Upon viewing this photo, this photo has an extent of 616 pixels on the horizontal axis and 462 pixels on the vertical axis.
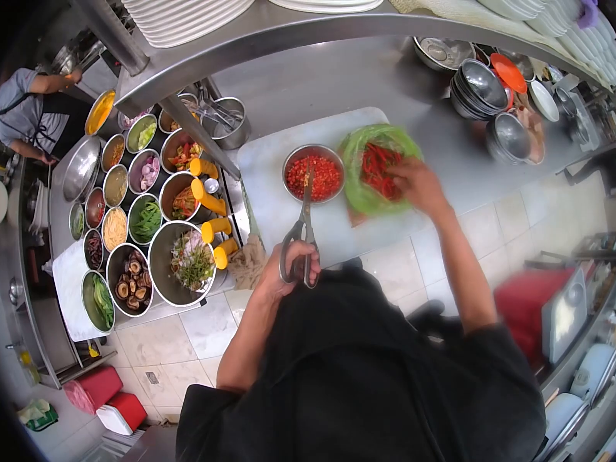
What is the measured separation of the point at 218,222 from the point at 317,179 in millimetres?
228

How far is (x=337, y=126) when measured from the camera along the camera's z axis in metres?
0.553

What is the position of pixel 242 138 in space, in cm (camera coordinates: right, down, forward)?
(-17.3, -23.6, 56.1)

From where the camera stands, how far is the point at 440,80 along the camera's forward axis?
2.111 ft

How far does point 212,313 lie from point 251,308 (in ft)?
3.938

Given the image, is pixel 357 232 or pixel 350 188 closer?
pixel 350 188

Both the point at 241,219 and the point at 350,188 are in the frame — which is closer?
the point at 350,188

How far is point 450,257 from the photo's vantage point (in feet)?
1.150

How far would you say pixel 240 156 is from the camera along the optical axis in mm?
545

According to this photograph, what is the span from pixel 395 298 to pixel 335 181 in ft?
3.704

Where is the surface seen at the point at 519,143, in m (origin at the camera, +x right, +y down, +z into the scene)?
(0.651, -0.276, 0.473)

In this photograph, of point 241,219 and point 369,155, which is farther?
point 241,219

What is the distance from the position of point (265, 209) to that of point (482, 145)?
27.61 inches

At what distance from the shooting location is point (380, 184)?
1.561 ft

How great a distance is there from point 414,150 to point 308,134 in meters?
0.256

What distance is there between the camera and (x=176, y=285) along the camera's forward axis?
0.522 metres

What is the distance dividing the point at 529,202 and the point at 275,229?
209.9 cm

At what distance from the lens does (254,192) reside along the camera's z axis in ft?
1.754

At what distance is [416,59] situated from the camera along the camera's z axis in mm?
658

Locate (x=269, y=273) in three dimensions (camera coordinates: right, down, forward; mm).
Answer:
(-64, 69, 377)

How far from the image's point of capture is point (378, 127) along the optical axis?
43.8cm
